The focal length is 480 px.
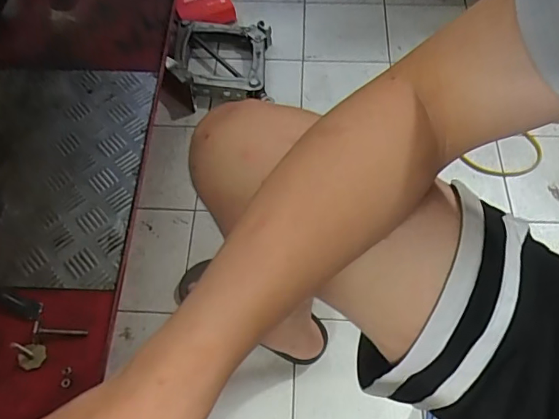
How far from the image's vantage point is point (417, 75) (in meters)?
0.29

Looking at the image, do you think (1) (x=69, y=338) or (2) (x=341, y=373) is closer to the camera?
(1) (x=69, y=338)

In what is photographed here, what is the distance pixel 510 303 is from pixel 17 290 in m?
0.59

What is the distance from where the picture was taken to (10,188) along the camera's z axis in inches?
27.10

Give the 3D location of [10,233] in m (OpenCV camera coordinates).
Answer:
(-0.377, 0.033, 0.669)

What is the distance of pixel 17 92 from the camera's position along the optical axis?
79.5cm

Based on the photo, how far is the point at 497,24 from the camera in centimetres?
25.2

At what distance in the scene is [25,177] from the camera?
2.298ft

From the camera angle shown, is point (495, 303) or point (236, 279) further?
point (495, 303)

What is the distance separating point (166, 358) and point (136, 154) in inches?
22.48

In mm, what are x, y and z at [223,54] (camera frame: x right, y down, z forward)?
(-123, -342, 1053)

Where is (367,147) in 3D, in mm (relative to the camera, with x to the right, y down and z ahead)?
(48, -34, 261)

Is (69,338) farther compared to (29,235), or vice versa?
(29,235)

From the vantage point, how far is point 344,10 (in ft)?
3.75

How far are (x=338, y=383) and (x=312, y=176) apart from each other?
57.6 centimetres

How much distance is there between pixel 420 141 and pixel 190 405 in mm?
188

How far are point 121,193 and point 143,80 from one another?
21.3 cm

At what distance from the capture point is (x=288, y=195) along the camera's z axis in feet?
0.87

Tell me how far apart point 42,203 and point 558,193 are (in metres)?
0.89

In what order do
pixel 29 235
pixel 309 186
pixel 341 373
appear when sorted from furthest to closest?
pixel 341 373 → pixel 29 235 → pixel 309 186

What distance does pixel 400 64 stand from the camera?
309 mm

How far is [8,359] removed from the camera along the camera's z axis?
0.59 meters

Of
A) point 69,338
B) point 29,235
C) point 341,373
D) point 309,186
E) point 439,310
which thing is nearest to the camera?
point 309,186
